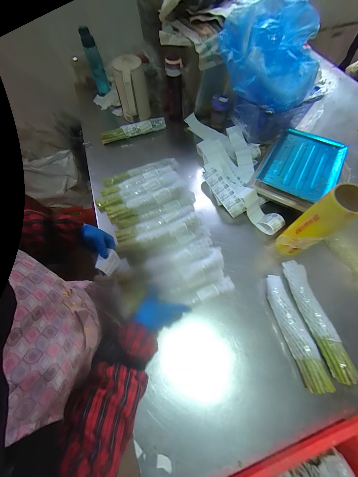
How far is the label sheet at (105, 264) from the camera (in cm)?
44.7
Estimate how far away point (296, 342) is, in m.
0.475
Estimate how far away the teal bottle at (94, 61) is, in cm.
83.7
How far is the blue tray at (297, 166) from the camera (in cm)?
64.3
